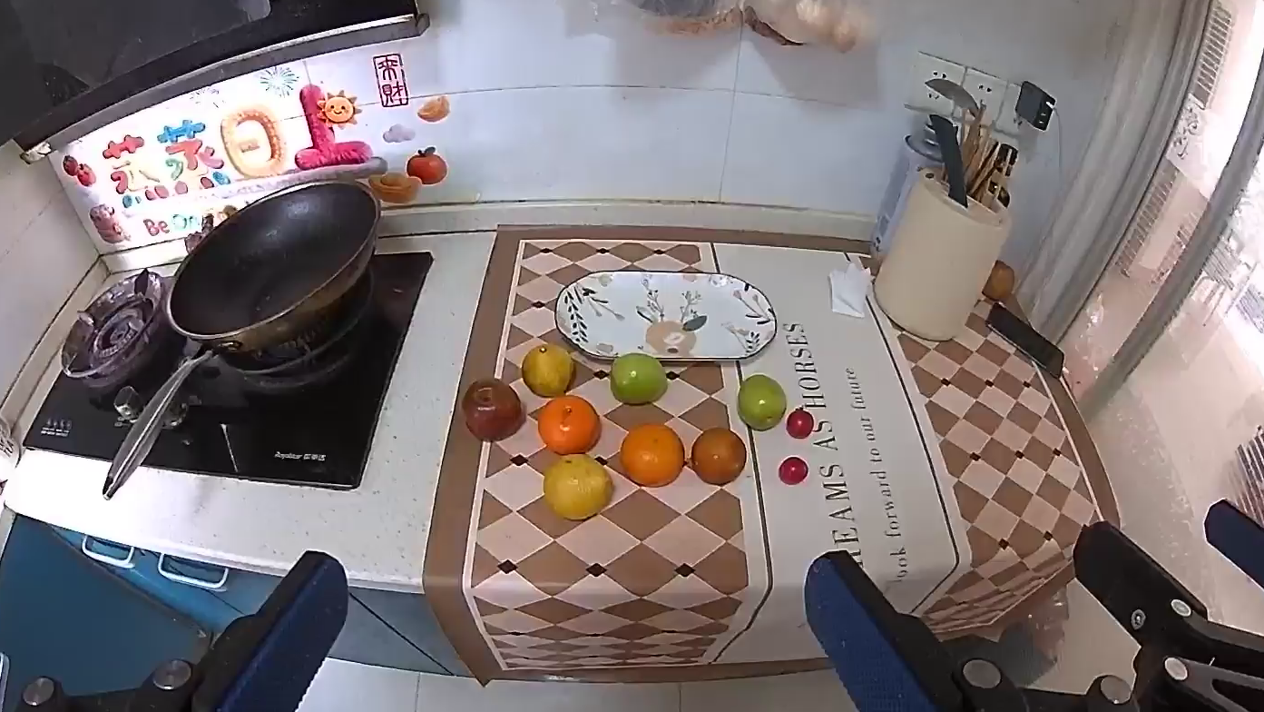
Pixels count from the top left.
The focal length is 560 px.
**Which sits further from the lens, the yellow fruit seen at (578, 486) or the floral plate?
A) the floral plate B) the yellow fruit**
A) the floral plate

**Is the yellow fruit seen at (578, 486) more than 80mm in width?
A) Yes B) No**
B) No

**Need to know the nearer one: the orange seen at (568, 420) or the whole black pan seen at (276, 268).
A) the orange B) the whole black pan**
A) the orange

